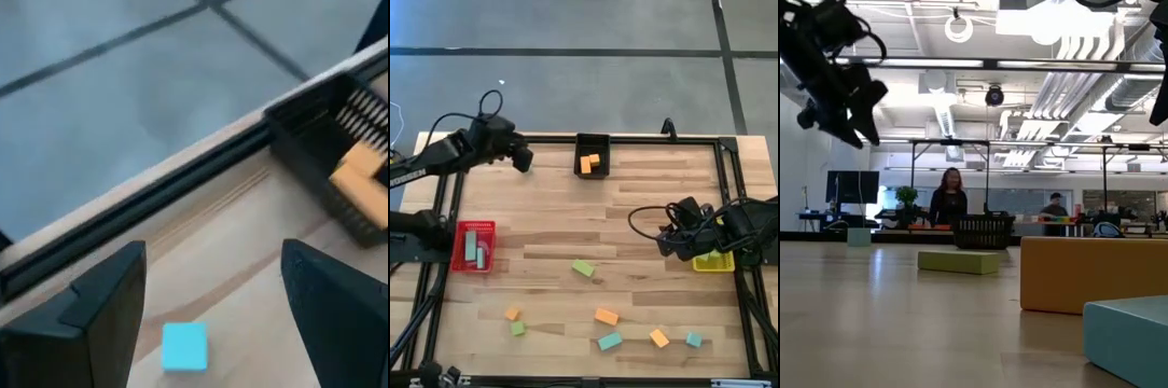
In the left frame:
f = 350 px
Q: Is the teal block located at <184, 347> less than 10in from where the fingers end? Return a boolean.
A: true
